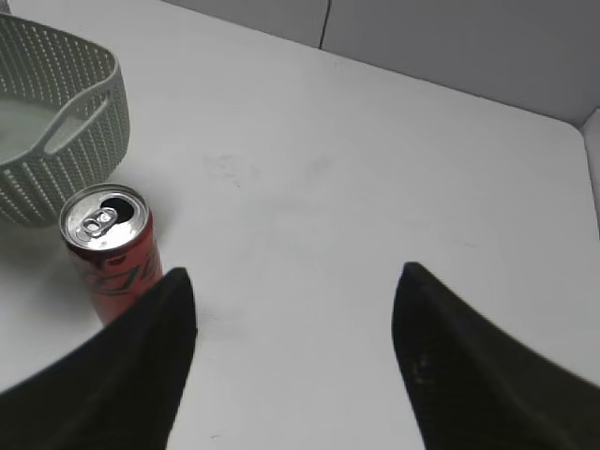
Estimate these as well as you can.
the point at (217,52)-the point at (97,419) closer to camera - The point at (97,419)
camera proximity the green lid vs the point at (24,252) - Not visible
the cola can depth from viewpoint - 26.8 cm
